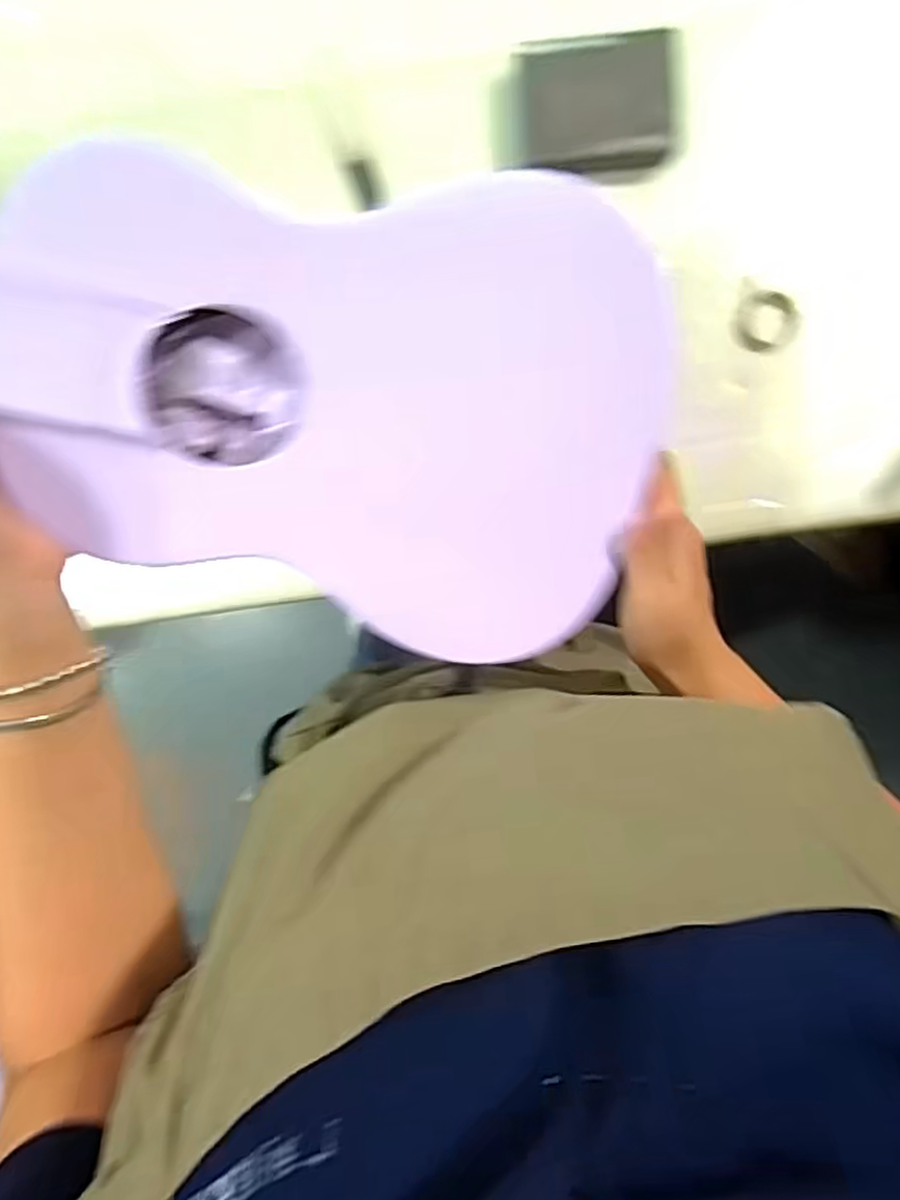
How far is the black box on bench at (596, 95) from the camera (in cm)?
43.0
